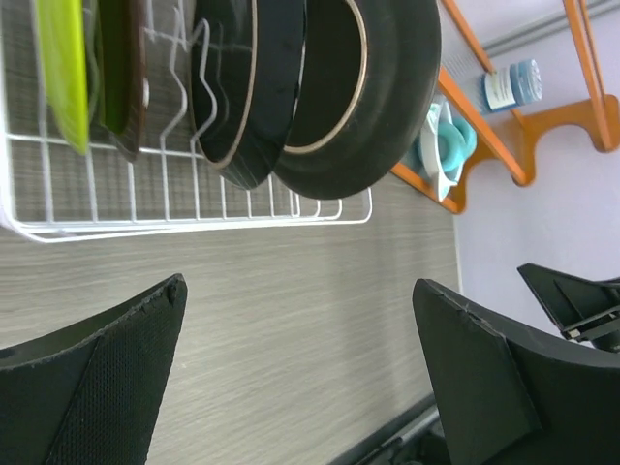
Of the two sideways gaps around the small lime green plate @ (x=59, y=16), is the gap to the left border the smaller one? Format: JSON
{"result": "yes"}
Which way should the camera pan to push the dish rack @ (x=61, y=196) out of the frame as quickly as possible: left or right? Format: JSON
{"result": "right"}
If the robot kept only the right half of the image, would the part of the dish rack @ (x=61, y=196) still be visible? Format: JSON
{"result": "no"}
